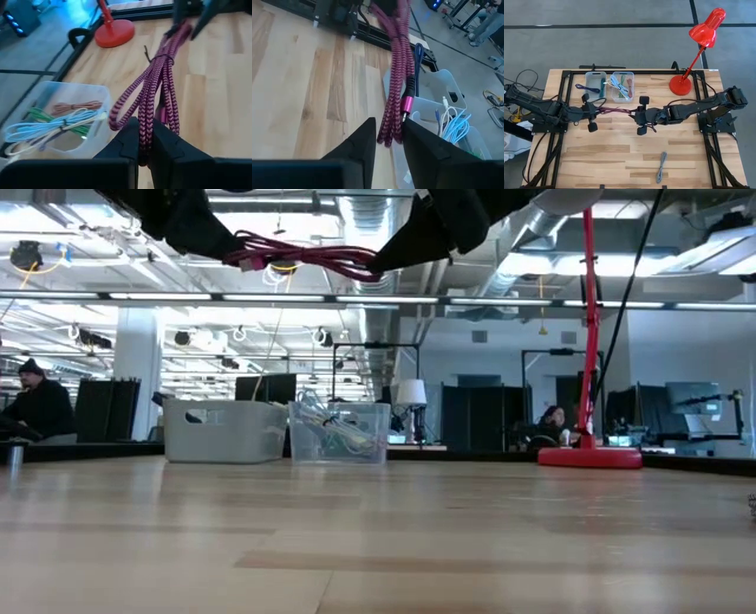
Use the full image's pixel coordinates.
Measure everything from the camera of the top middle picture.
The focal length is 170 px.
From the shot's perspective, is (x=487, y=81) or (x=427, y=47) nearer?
(x=427, y=47)

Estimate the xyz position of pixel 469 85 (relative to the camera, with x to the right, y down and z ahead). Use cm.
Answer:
(156.8, -15.7, 294.9)

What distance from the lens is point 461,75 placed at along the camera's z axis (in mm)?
3036

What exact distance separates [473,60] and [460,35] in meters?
0.96

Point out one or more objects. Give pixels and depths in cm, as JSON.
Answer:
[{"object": "pink plug", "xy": [407, 107], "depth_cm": 10.4}]

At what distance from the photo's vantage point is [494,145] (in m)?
2.25

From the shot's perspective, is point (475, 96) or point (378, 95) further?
point (475, 96)

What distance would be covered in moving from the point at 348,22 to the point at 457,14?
5156mm

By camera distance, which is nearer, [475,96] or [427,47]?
[427,47]

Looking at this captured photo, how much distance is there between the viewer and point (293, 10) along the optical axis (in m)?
0.43

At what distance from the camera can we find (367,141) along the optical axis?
72 mm

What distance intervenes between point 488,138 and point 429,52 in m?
2.17

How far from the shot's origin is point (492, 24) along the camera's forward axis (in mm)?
3976

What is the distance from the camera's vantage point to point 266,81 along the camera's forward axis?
0.965ft

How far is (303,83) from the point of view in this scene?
33.1 centimetres

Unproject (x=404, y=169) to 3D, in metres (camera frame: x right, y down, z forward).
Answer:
(0.045, 0.130, 0.296)

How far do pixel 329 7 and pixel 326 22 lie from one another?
40mm

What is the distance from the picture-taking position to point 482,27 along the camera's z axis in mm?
4140
